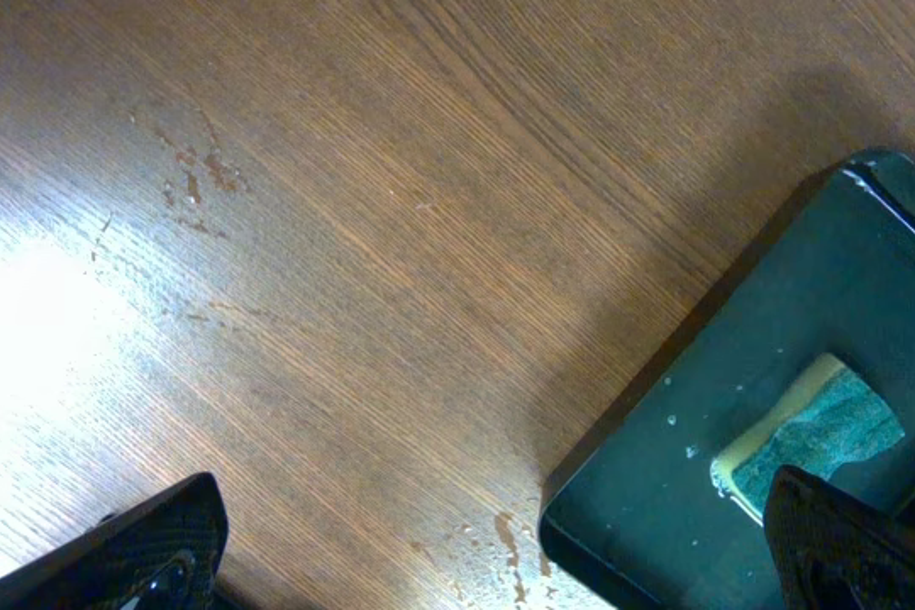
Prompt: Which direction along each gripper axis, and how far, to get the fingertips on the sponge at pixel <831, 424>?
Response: right 18.1 centimetres / down 11.6 centimetres / forward 16.9 centimetres

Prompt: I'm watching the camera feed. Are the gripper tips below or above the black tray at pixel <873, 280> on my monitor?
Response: below

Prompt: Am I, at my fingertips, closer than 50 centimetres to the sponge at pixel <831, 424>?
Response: yes

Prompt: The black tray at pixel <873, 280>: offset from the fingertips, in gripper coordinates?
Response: right 21.4 centimetres / down 5.2 centimetres / forward 21.6 centimetres

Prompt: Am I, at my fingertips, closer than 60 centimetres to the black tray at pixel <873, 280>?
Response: yes

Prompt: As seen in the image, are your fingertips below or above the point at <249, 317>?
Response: below

